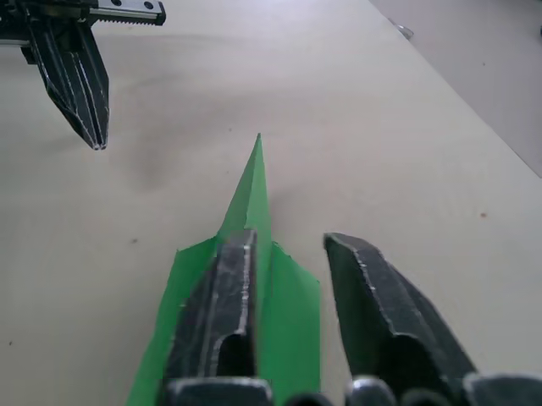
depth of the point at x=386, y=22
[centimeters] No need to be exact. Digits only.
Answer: 37
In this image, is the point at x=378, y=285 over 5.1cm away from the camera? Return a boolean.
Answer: True
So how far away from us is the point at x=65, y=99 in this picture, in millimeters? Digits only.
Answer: 171
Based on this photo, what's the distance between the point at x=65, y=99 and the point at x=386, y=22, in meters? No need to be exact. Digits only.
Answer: 0.35
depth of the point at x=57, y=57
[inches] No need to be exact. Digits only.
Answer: 7
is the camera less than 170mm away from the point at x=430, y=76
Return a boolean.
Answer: False
